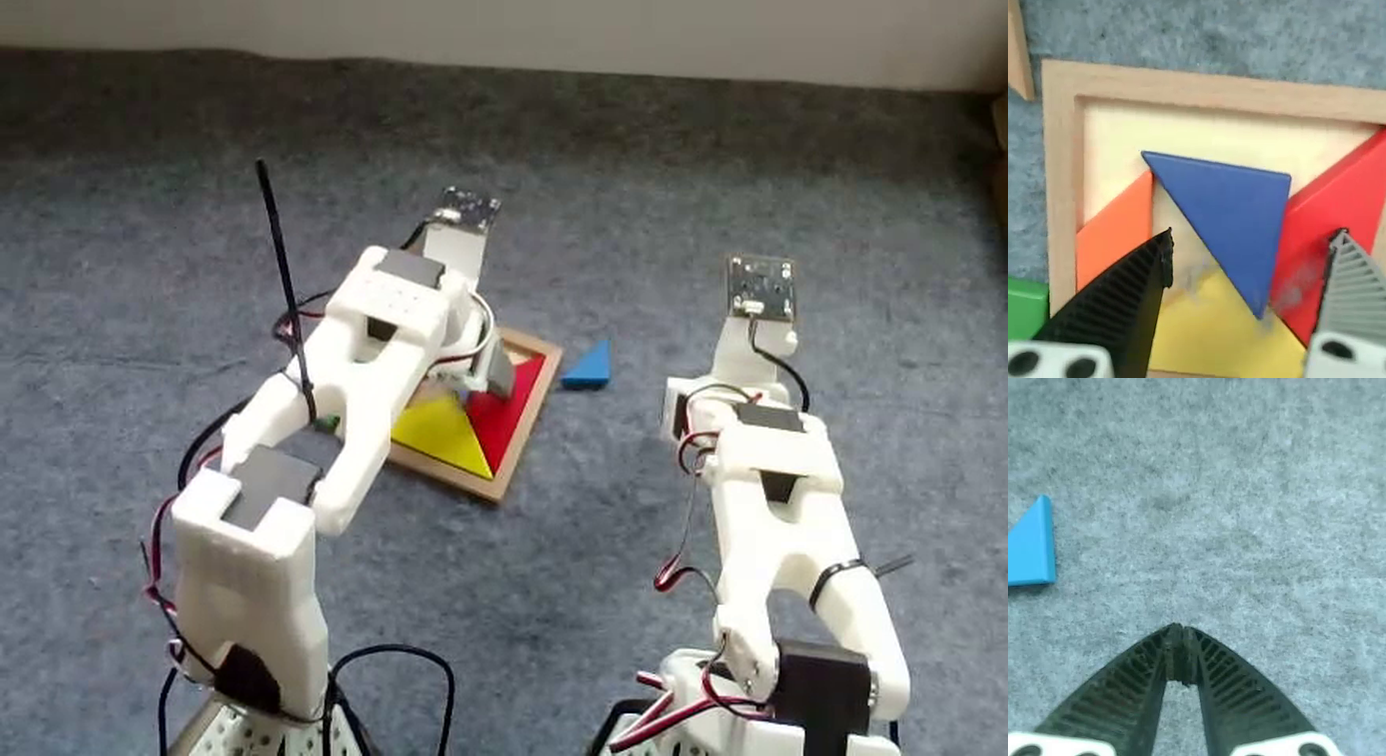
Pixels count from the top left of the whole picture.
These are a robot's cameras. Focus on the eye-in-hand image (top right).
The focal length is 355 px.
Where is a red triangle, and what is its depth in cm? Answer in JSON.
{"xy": [1338, 197], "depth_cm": 11.6}
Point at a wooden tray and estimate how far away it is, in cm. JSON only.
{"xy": [1060, 158], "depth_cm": 11.4}
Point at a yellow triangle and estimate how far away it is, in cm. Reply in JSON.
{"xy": [1205, 323], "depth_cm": 13.1}
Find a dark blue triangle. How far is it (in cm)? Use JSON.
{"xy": [1234, 212], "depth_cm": 11.4}
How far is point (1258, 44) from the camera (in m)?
0.112
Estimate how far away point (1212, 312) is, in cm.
12.9
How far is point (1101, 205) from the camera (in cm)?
12.4
